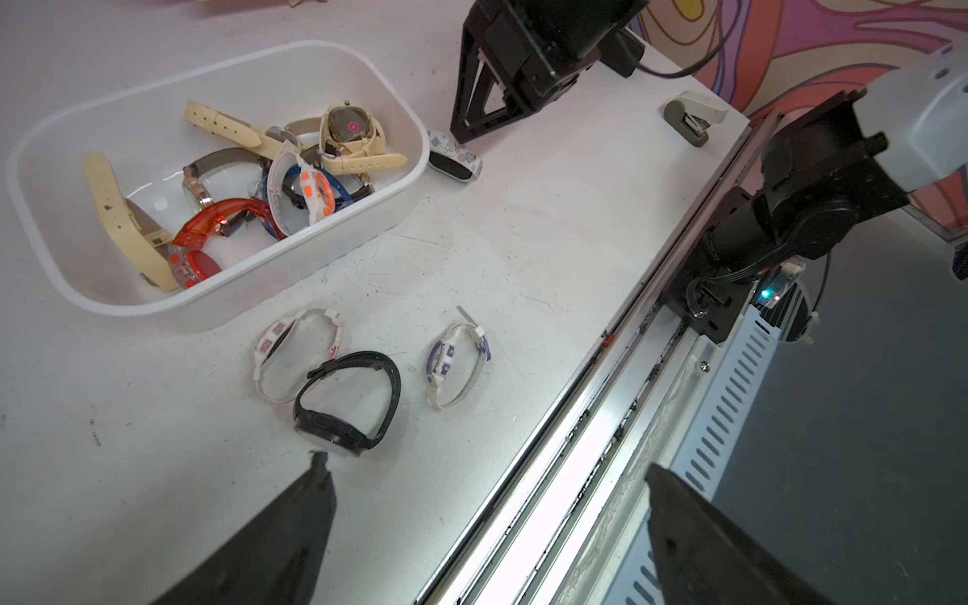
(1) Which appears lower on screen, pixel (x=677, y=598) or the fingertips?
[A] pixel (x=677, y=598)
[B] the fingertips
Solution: [A]
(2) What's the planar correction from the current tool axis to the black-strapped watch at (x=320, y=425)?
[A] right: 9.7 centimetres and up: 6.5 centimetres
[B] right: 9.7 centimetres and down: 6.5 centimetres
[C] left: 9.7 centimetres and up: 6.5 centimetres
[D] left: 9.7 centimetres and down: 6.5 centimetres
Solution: [D]
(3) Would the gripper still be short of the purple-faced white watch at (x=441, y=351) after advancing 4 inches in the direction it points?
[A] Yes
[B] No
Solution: [A]
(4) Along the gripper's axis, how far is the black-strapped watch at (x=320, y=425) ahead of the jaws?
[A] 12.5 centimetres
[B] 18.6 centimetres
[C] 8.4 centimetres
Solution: [C]
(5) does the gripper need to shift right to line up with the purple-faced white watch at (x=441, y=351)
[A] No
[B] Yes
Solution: [A]
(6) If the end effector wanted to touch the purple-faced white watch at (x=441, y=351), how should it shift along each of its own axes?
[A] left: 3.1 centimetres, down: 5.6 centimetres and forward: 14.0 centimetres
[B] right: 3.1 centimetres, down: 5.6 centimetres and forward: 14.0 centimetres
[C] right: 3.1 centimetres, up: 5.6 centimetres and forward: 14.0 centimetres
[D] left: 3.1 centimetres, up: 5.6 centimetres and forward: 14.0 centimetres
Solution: [A]
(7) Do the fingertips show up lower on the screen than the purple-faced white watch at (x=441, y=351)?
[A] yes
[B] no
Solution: [A]
